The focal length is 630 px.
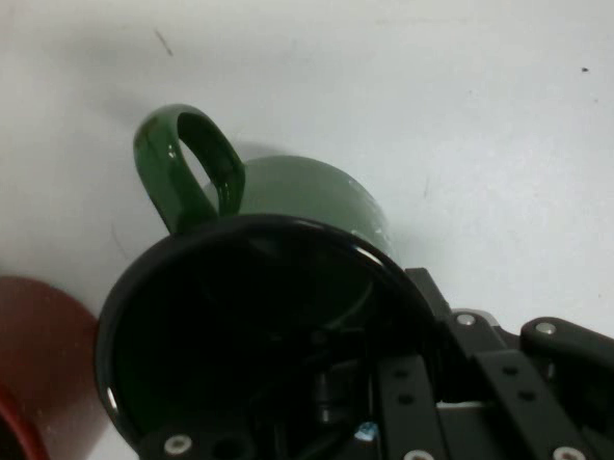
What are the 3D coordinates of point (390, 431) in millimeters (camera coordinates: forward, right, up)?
(103, 14, -33)

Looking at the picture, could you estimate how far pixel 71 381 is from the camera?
217mm

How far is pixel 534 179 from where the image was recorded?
246 millimetres

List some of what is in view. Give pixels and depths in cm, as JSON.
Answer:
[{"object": "red mug", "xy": [19, 369], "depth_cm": 19.3}, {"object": "loop handle", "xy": [230, 179], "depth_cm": 19.0}]

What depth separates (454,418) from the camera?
0.114 metres

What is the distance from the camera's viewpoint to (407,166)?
24.5 centimetres

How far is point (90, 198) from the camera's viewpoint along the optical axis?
247 mm

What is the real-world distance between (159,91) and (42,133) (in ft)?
0.159

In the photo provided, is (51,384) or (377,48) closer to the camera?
(51,384)

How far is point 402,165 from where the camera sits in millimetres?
245

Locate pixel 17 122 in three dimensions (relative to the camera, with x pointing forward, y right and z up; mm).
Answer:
(243, -112, 42)

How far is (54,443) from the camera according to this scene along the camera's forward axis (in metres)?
0.195

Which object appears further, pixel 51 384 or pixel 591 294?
pixel 591 294

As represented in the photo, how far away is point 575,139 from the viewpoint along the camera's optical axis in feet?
0.801

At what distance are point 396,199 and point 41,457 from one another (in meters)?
0.151

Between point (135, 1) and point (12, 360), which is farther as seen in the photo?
point (135, 1)

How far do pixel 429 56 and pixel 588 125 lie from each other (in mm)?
66

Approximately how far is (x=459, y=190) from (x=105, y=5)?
15.2cm
